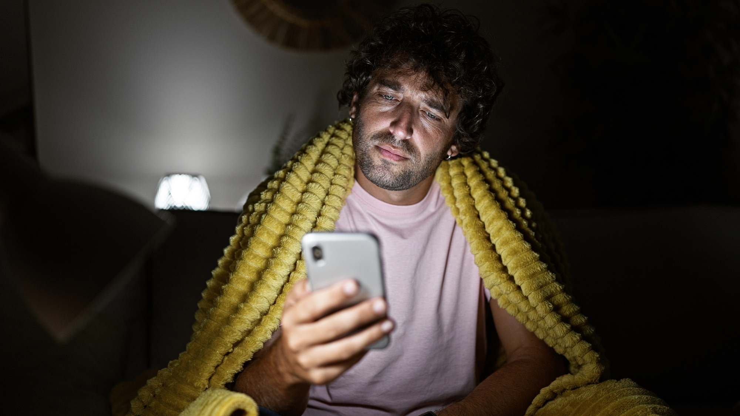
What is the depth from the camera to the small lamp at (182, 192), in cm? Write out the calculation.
Opposite edges: (155, 196), (210, 197)
Real size across the line of sight: about 29.2 cm
Size in pixels = sqrt((210 - 155)^2 + (197 - 196)^2) = 55 px
Focal length: about 480 px
Depth = focal length * real size / size in pixels = 480 * 29.2 / 55 = 254.8 cm
